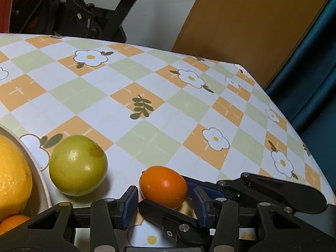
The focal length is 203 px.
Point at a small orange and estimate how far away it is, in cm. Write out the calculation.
Location: (163, 187)
Edges: (140, 176), (186, 195)
Size in the image = √((186 − 140)² + (195 − 176)²) = 50 px
True size ≈ 4.1 cm
Distance from the camera = focal length × true size ÷ size in the image = 203 × 4.1 ÷ 50 = 16.6 cm
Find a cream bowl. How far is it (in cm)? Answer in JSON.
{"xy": [33, 166], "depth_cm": 12.5}
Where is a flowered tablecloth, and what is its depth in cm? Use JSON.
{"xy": [140, 81], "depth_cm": 29.3}
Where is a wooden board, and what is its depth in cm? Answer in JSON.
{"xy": [249, 13], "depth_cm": 42.4}
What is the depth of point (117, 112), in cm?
23.3
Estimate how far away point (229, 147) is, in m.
0.270
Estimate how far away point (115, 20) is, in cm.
78.1
